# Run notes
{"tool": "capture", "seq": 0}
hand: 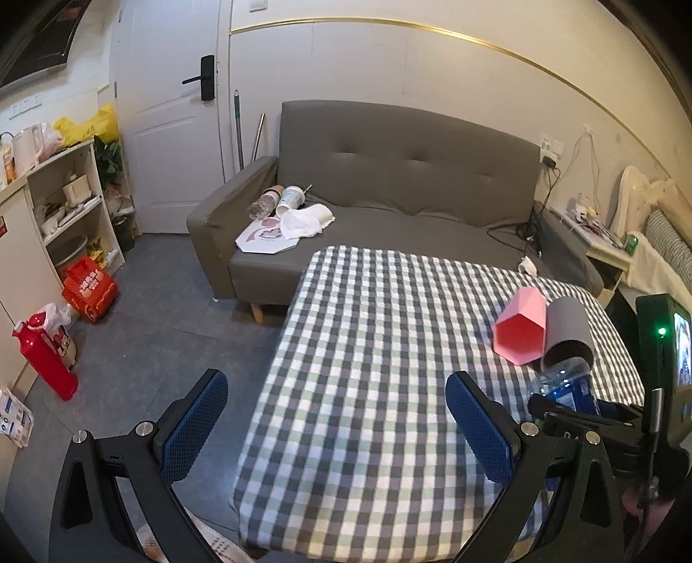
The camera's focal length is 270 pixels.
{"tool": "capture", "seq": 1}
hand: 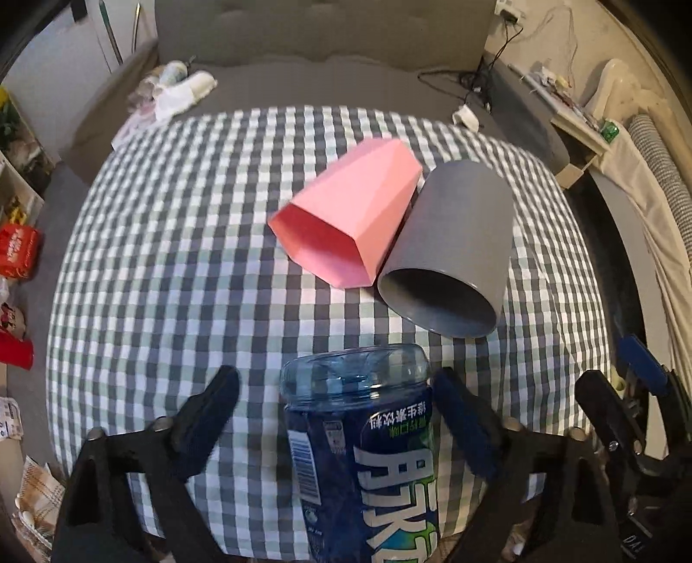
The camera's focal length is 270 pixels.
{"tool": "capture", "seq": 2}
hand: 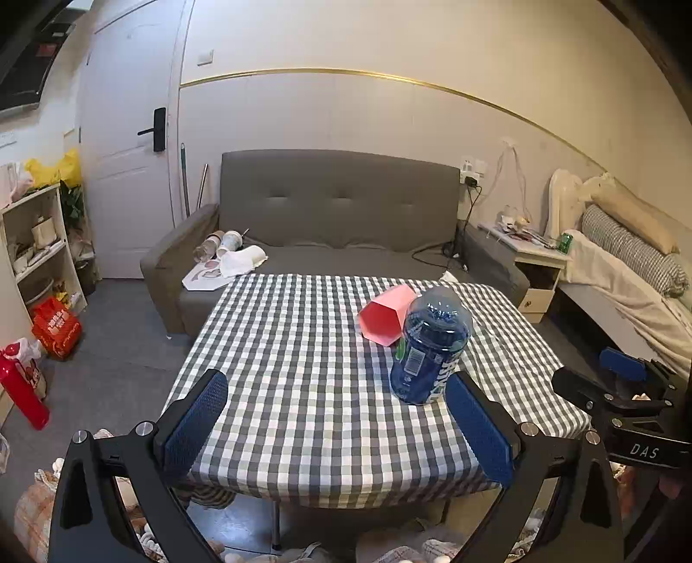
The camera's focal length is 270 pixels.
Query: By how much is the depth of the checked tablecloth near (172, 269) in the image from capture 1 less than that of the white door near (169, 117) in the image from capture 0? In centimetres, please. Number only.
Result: 82.0
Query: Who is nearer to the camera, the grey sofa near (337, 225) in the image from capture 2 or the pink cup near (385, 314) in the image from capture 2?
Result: pink cup
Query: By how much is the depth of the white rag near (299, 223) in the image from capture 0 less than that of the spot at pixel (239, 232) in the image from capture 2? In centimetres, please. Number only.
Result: 32.6
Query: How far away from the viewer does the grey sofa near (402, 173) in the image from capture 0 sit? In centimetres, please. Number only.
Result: 97.5
